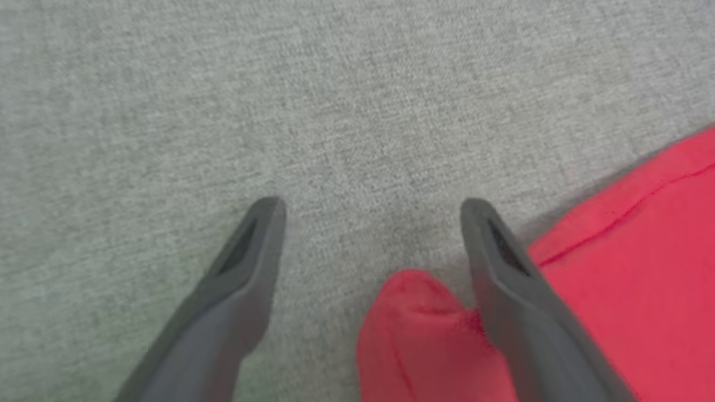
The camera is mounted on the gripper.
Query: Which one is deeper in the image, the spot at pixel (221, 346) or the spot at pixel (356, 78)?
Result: the spot at pixel (356, 78)
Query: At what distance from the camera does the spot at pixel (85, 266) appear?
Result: 10.6 centimetres
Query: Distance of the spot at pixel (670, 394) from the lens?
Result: 11.6 centimetres
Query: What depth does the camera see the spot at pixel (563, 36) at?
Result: 13.2 centimetres
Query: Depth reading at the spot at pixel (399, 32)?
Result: 12.5 centimetres
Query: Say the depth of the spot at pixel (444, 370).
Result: 10.9 centimetres
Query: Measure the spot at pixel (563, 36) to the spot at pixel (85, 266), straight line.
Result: 14.0 centimetres
